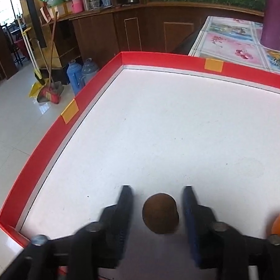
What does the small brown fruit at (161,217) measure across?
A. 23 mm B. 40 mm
A.
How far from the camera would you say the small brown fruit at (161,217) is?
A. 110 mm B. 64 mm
A.
